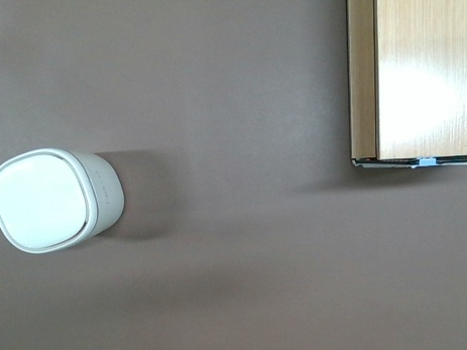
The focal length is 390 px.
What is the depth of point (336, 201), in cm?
61.9
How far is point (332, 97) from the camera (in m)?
0.59
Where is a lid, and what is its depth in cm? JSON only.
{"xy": [38, 199], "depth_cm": 50.0}
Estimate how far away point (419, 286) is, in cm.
63.6
